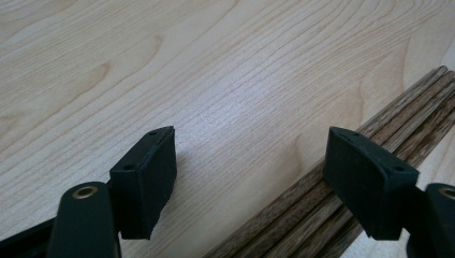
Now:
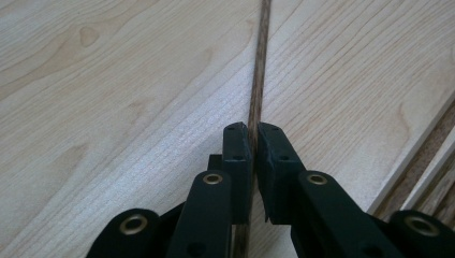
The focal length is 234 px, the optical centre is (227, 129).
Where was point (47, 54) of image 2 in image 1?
out of view
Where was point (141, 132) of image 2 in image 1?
[4, 149]
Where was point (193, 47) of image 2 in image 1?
[91, 60]
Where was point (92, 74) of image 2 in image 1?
out of view
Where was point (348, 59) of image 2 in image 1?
[253, 85]
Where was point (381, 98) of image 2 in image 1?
[279, 129]
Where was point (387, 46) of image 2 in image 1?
[298, 74]
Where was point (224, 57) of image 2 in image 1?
[121, 73]
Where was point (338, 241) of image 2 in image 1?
on the gripper
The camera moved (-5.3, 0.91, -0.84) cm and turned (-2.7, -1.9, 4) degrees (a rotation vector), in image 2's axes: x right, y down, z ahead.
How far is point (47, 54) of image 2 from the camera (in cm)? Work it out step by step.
In image 1: out of view, so can't triangulate
Estimated depth ≈ 13.3 cm
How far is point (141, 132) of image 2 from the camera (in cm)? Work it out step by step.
In image 1: (4, 149)
Lens distortion: small
With the camera's turn undone = (4, 149) rotated by (2.7, 1.9, -4) degrees = (21, 152)
Parallax in x = 21 - 141 = -120 px
Pixels from centre = 21 - 227 = -206 px
Depth = (focal length * move right - pixels from centre * move ahead) / parallax = (234 * (-5.3) - (-206) * (-0.84)) / (-120) = (-1240.2 - 173.04) / (-120) = -1413.24 / (-120) = 11.8 cm
